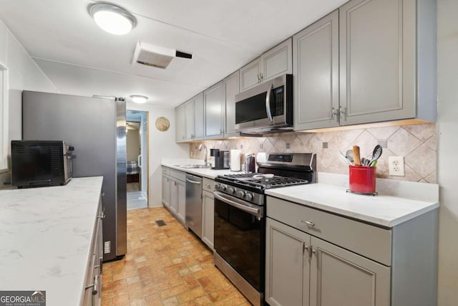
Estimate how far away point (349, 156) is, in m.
1.586
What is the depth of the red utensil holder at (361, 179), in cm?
134.1
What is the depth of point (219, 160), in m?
3.205
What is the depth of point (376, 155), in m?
1.354
